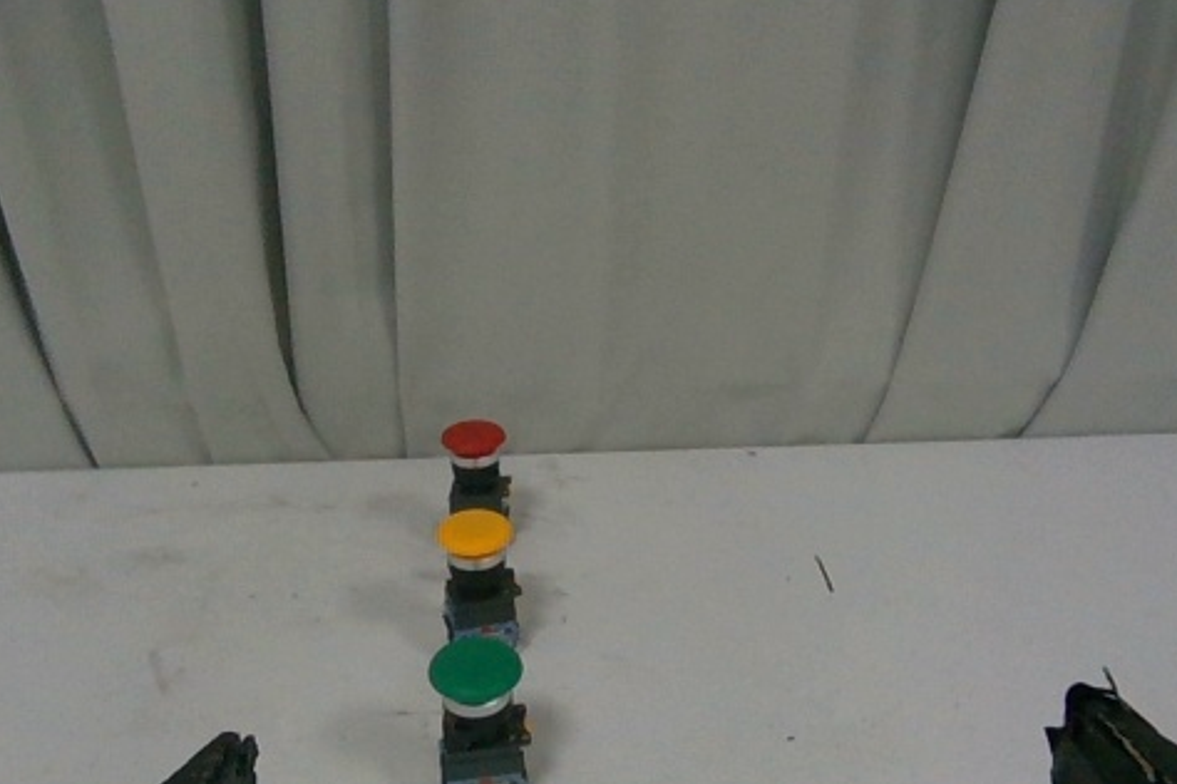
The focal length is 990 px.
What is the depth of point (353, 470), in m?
0.697
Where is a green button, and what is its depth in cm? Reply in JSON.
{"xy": [478, 671], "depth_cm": 39.3}
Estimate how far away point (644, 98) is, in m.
0.559
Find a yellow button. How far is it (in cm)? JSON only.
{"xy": [473, 534], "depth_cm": 48.3}
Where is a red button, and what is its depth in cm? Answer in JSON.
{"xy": [473, 440], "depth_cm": 57.7}
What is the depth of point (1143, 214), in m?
0.592
